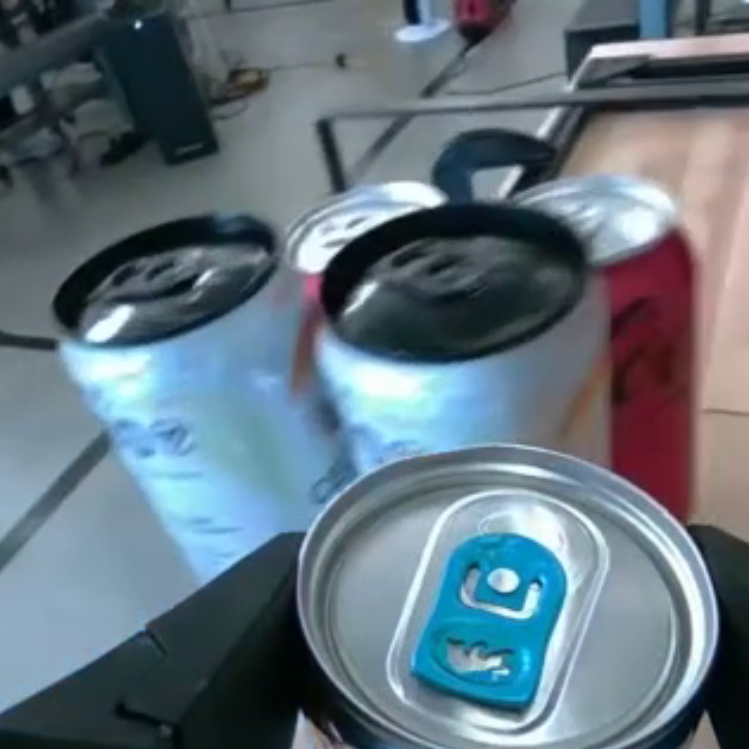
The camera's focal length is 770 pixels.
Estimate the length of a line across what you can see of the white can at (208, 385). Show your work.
True span ≈ 4.8 cm
Endpoints: (113, 438), (292, 340)
Span in pixels = √((292 − 113)² + (438 − 340)²) = 204 px
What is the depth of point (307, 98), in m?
3.618
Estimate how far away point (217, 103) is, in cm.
379.0
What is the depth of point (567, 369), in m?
0.140
